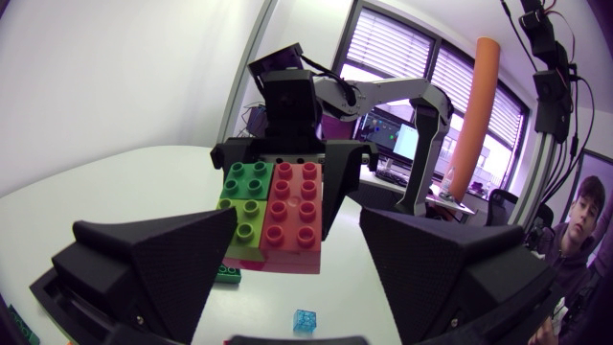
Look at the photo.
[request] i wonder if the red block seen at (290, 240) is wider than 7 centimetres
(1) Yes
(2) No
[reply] 2
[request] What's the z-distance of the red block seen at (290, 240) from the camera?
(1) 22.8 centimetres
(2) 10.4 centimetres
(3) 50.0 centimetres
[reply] 2
